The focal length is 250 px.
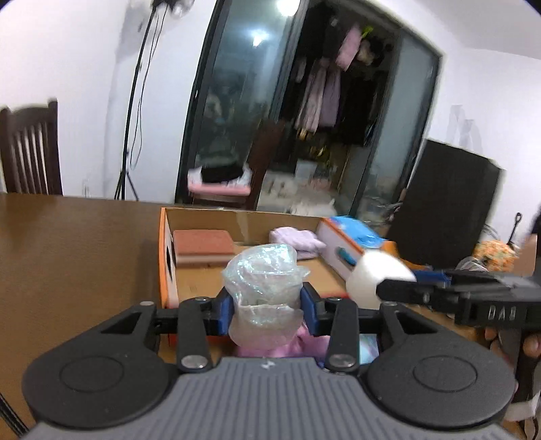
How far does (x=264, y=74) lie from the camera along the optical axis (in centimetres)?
170.4

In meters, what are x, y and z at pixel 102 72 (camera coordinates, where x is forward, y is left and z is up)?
(1.055, 1.007, 0.921)

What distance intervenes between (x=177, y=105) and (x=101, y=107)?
1.751 ft

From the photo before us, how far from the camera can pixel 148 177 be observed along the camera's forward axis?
165.6cm

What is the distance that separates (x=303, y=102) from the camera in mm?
2952

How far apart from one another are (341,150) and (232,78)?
240.4 centimetres

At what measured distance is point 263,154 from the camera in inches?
60.63

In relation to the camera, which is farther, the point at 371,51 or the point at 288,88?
the point at 288,88

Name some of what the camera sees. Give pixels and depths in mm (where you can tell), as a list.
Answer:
- crumpled iridescent plastic ball (264, 288): 128 mm
- brown sponge block (202, 242): 395 mm
- black bag (446, 202): 498 mm
- pink bow (284, 345)
- orange cardboard box (164, 257): 270 mm
- brown table (68, 254): 307 mm

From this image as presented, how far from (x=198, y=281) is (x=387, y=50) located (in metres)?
3.230

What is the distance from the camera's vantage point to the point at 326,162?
147.38 inches

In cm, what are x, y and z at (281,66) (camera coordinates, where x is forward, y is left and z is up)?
(167.0, -8.9, 123.5)

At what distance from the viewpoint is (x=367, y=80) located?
279.4 centimetres

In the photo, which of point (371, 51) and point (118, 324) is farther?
point (371, 51)

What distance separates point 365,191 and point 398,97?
1039 mm

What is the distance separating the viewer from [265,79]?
5.668 feet

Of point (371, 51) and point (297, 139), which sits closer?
point (371, 51)

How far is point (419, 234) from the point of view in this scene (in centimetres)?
57.0
